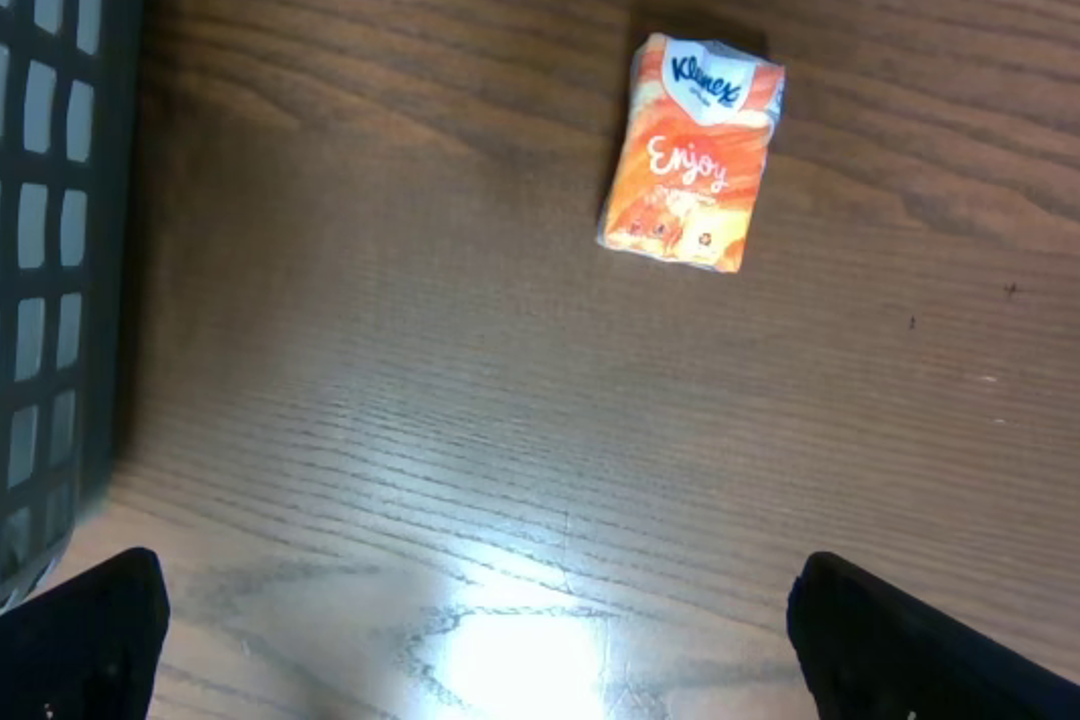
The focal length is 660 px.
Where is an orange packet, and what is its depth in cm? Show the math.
Pixel: (704, 88)
Edge pixels: (670, 260), (716, 43)
Apparent size = sqrt((716 - 670)^2 + (260 - 43)^2) = 222 px
Actual size: about 7.6 cm
Distance = focal length * actual size / apparent size = 660 * 7.6 / 222 = 22.6 cm
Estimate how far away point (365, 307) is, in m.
0.277
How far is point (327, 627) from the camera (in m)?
0.299
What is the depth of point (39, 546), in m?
0.236
